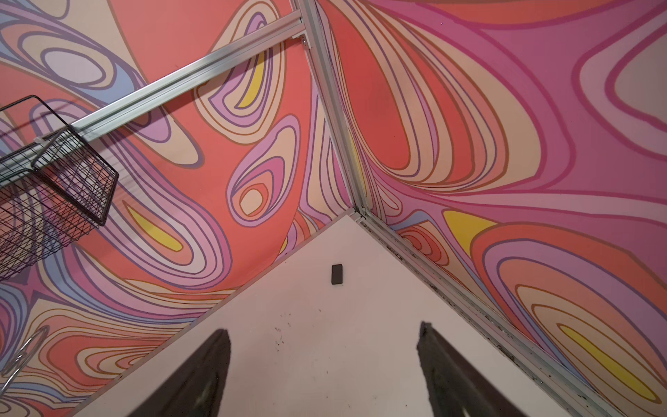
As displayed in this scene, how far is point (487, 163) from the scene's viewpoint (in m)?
0.28

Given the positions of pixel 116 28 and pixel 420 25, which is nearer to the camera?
pixel 420 25

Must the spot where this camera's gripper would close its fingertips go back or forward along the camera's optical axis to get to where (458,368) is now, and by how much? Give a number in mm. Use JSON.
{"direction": "back", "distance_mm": 26}

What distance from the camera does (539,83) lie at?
199mm

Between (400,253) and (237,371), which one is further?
(400,253)

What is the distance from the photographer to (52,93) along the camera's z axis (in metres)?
0.35

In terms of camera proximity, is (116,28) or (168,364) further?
(168,364)

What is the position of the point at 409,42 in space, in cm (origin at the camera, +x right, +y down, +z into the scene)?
(11.1, -19.1, 28.7)

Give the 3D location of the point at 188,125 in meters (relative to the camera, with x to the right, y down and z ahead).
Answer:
(-0.253, -0.148, 0.450)

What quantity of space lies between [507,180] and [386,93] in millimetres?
207

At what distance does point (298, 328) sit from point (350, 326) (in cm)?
11.3

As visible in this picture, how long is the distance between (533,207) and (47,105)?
0.68 metres

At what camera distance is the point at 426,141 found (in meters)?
0.35

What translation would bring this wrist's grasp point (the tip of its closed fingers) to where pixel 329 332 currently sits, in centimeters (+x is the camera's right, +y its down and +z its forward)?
(2.0, 18.5, 37.8)

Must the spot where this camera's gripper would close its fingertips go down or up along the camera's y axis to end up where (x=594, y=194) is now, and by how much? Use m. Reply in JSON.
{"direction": "up", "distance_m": 0.062}

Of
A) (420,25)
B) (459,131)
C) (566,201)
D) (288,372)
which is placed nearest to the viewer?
(566,201)

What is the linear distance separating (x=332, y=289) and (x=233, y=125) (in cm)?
40.0

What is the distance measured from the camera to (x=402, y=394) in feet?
1.21

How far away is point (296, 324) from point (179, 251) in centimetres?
31.4

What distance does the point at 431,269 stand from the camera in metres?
0.53

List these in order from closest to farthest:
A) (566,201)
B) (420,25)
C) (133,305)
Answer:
(566,201) → (420,25) → (133,305)

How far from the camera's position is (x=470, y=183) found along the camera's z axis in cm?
32.1

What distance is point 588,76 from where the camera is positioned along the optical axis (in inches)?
6.79

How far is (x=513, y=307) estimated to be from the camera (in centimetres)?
38.4

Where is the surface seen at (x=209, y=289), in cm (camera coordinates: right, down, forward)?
(-29.4, 20.2, 62.1)

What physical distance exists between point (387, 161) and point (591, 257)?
312 mm

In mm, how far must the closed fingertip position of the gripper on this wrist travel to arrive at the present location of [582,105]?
259
